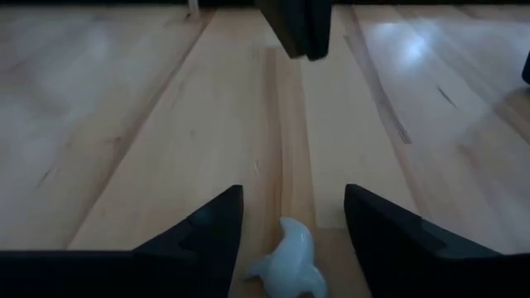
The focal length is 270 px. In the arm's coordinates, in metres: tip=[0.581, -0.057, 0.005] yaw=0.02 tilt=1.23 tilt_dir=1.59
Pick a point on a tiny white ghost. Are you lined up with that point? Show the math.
Tiny white ghost: at (291, 276)
Spot straight below the gripper: (293, 201)
Offset right in the picture ~ -0.003 m
Offset up in the picture ~ -0.031 m
Picture right, in the arm's axes = (cos(yaw), sin(yaw)) = (cos(0.02), sin(0.02)) = (1.000, 0.020)
Picture up, in the arm's axes = (-sin(yaw), cos(yaw)) = (-0.020, 1.000)
Move = offset right * picture right + offset up * picture up = -0.003 * (1.000, 0.020) + (-0.031) * (-0.020, 1.000) = (-0.002, -0.031) m
New position = tip + move = (0.581, -0.057) + (-0.002, -0.031) = (0.579, -0.088) m
Length of the move = sqrt((-0.002)**2 + (-0.031)**2) = 0.031 m
Lined up (within 0.02 m)? 0.031 >= 0.02, so no
